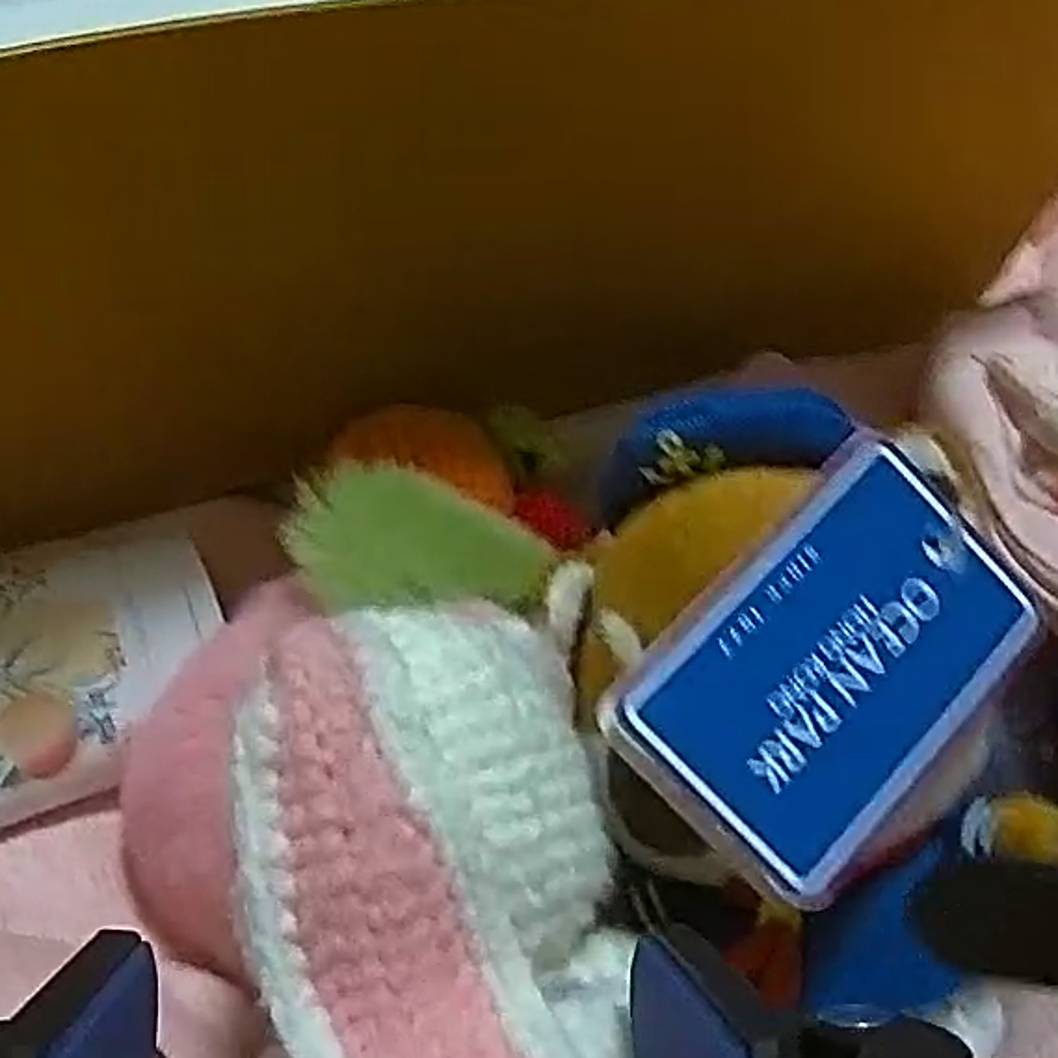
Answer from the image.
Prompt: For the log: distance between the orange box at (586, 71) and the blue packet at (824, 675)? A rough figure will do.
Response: about 11 centimetres

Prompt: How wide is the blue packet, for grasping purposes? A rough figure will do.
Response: about 4 centimetres

